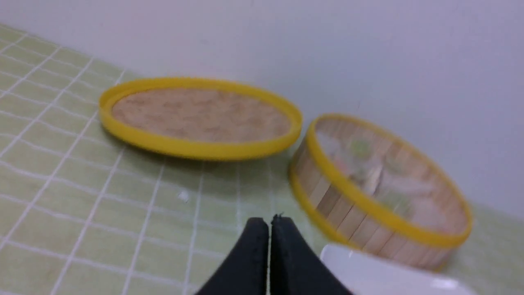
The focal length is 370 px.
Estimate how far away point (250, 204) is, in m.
0.448
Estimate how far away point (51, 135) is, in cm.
40.1
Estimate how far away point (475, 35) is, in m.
0.576
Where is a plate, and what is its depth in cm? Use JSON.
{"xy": [370, 275], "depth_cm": 42.1}
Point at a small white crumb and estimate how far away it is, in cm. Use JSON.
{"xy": [182, 196], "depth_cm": 40.9}
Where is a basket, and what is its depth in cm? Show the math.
Pixel: (355, 221)
Edges: (295, 153), (466, 239)
Apparent size = √((466 − 295)² + (239 − 153)²) = 191 px
Real size ≈ 24.4 cm
Distance = focal length × real size ÷ apparent size = 370 × 24.4 ÷ 191 = 47.3 cm
